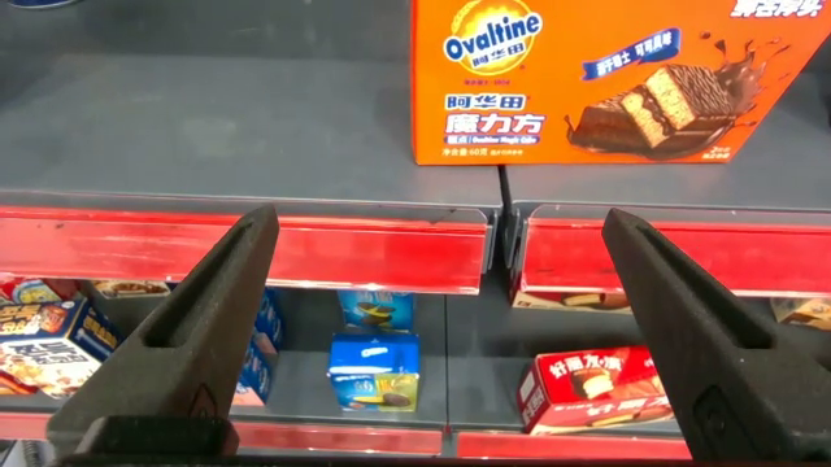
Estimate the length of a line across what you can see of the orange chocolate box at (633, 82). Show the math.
Actual span ~ 17.3 cm
Endpoints: (412, 82), (791, 82)
Apparent span = 791 - 412 = 379 px
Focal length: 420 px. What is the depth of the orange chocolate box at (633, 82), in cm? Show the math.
Distance from the camera = focal length * actual span / apparent span = 420 * 17.3 / 379 = 19.2 cm
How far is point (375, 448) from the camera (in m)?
0.553
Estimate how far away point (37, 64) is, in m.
0.294
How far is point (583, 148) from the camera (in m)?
0.221
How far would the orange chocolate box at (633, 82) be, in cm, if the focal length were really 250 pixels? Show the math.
Distance from the camera = focal length * actual span / apparent span = 250 * 17.3 / 379 = 11.4 cm
